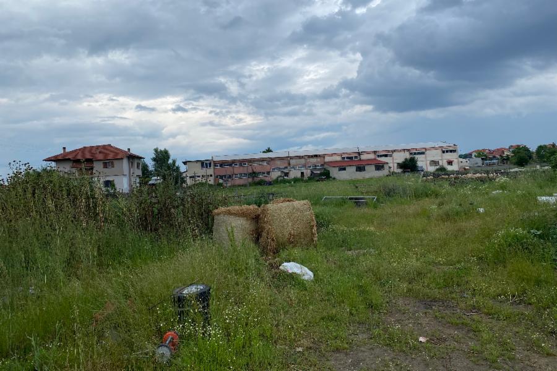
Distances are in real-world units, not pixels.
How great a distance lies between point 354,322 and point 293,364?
1275mm

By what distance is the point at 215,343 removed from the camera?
367 centimetres

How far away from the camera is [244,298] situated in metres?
4.80

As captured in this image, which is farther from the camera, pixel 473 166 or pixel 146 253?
pixel 473 166

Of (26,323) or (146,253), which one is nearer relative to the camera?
(26,323)

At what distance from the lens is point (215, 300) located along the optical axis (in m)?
4.55

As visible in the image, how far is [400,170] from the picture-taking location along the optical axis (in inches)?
2186

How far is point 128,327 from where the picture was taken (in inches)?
164

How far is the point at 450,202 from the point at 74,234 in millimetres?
10500

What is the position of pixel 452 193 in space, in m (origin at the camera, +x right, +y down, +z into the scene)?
(6.55, 0.29, 14.52)

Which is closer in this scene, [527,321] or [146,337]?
[146,337]

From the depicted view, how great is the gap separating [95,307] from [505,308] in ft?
16.8

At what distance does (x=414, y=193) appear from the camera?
50.4 feet

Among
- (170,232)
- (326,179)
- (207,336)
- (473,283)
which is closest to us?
(207,336)

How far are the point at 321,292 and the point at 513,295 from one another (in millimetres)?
2704

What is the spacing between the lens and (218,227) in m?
8.02

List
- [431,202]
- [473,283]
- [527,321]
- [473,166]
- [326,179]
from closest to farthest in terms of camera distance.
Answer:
[527,321] < [473,283] < [431,202] < [326,179] < [473,166]

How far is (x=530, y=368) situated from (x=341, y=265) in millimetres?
3440

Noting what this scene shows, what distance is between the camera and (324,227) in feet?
34.0

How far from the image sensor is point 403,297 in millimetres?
5613

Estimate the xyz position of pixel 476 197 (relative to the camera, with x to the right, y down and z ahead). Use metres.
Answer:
(6.27, 0.38, 12.22)

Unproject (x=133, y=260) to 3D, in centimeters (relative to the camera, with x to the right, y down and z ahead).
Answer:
(-236, 123, 630)

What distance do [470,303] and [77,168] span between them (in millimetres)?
7921
